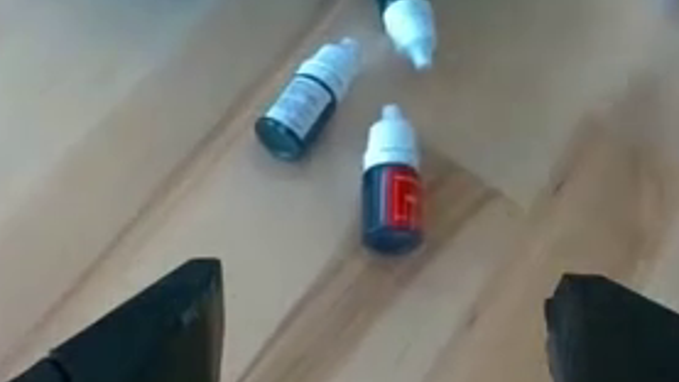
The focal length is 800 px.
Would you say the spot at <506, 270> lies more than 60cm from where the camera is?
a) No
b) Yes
a
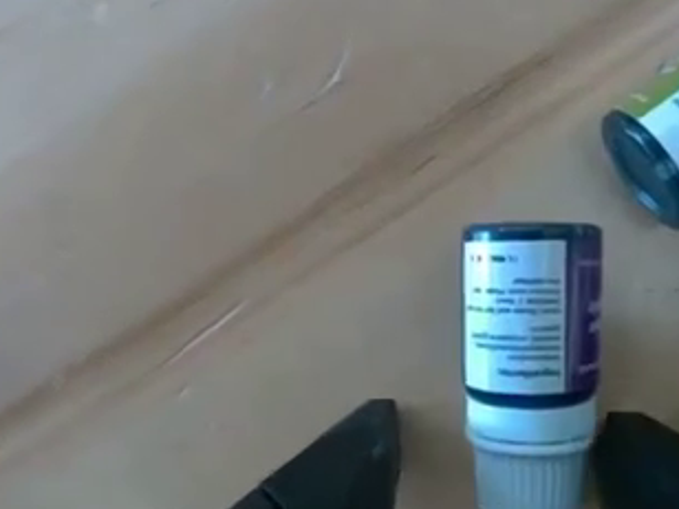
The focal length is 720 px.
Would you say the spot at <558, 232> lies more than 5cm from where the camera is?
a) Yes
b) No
a
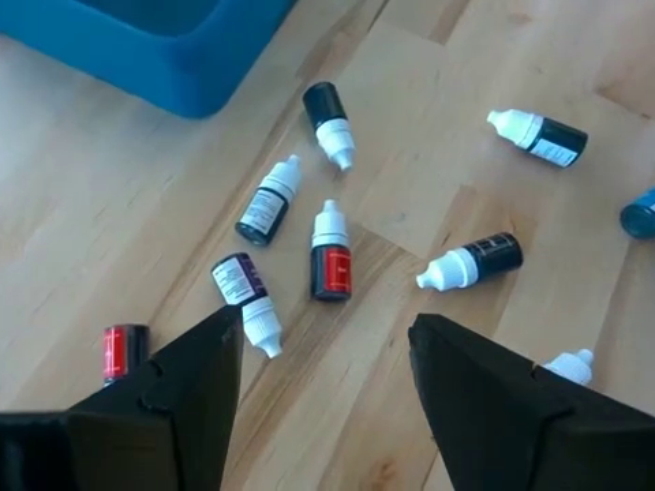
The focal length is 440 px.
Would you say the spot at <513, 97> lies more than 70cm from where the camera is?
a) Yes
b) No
b
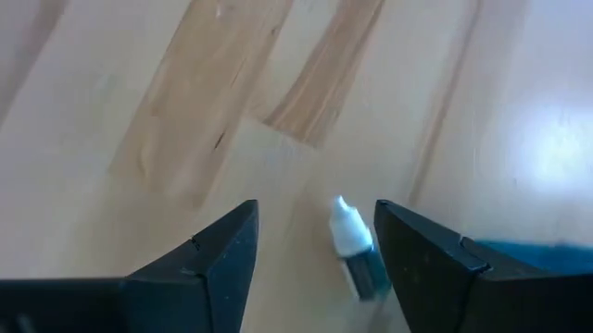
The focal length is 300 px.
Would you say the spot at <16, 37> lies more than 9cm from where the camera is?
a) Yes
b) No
a
